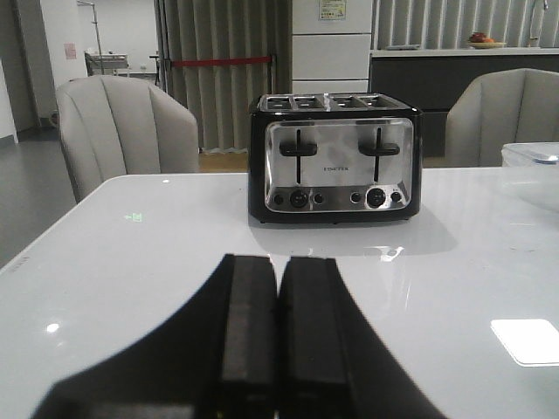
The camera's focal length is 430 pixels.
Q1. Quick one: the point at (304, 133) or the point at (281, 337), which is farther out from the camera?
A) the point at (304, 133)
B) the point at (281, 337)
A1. A

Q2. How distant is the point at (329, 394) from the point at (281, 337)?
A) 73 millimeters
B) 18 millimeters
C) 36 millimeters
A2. B

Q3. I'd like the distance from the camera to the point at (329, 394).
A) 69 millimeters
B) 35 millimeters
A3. A

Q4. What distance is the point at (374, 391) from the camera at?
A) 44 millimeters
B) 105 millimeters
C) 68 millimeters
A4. C

